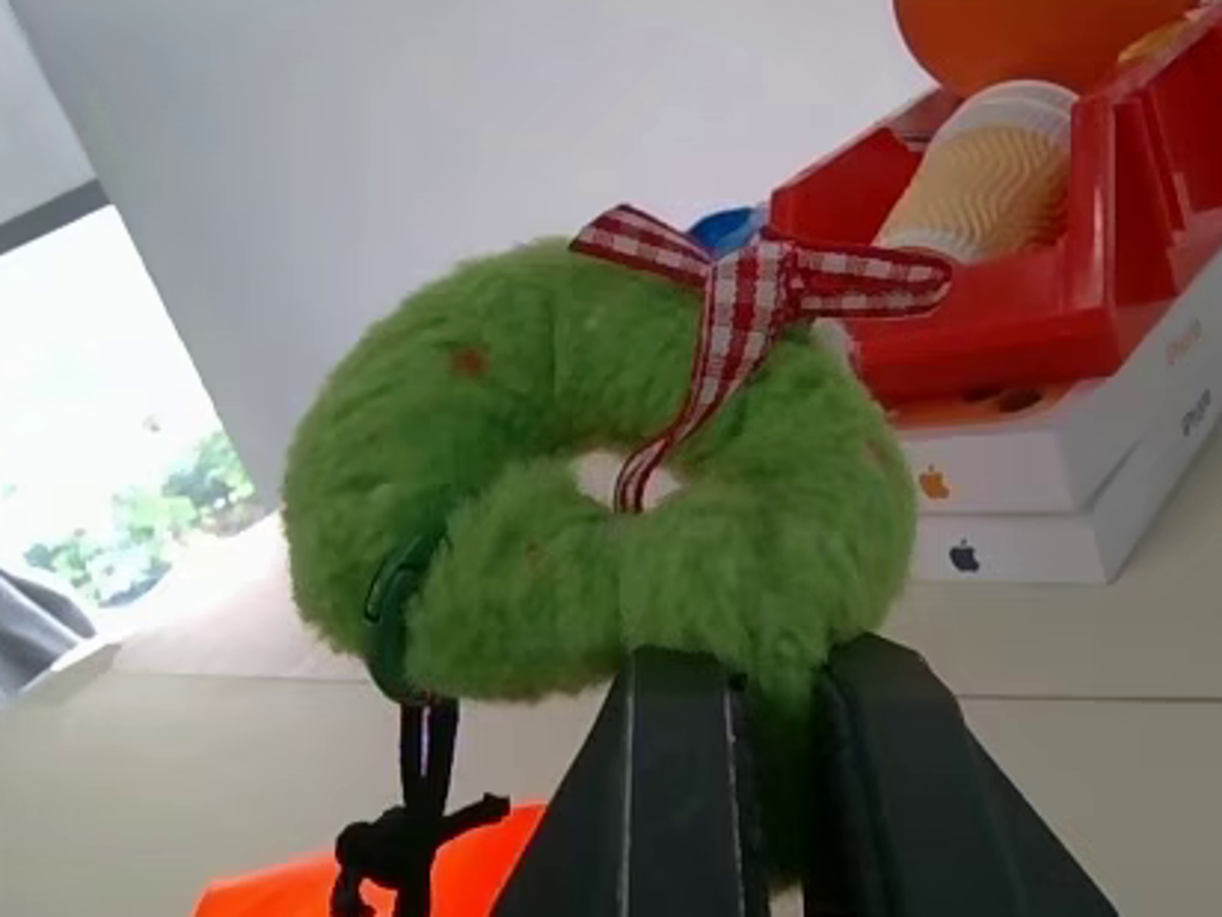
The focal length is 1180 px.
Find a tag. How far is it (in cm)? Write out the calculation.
Location: (398, 621)
Endpoints: (389, 695), (406, 541)
Size in the image = sqrt((406 - 389)^2 + (695 - 541)^2) = 155 px
Actual size: about 1.4 cm
Depth = focal length * actual size / size in the image = 1180 * 1.4 / 155 = 10.7 cm
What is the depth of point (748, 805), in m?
0.071
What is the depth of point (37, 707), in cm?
71.5
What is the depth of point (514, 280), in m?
0.113
